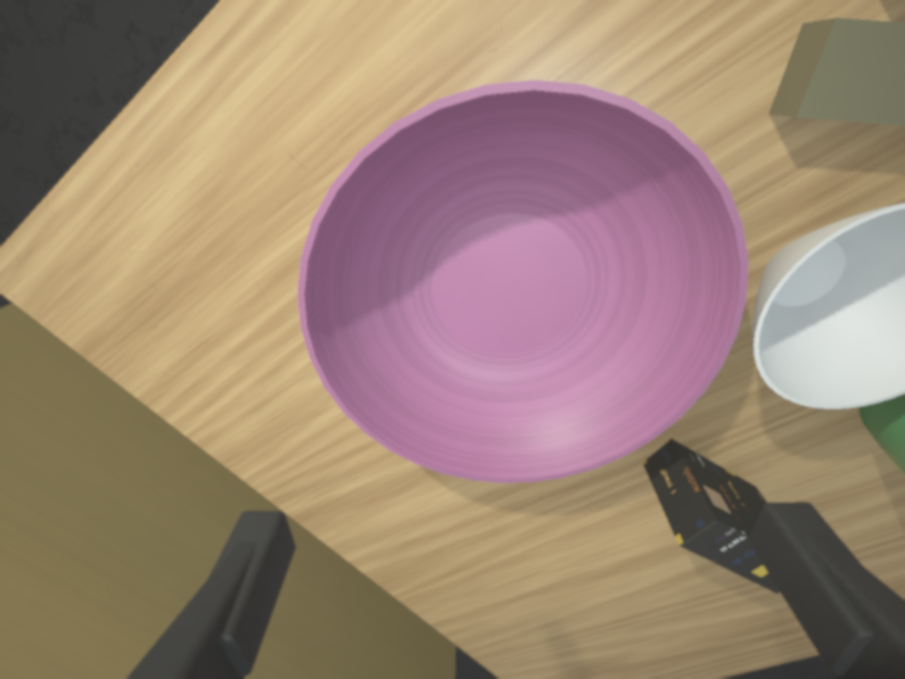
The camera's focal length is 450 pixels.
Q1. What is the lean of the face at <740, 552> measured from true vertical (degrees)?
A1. 90 degrees

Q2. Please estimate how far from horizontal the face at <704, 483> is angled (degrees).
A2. 90 degrees

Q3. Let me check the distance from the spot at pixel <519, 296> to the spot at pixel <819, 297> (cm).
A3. 15.5 cm

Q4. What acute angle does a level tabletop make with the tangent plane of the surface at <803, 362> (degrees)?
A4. 60 degrees

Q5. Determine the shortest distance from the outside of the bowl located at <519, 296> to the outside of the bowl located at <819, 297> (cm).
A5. 0.6 cm

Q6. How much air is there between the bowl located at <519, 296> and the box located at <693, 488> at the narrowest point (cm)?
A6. 5.6 cm

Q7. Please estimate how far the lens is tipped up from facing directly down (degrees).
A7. 30 degrees

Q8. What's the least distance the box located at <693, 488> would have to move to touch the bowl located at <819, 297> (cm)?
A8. 7.2 cm

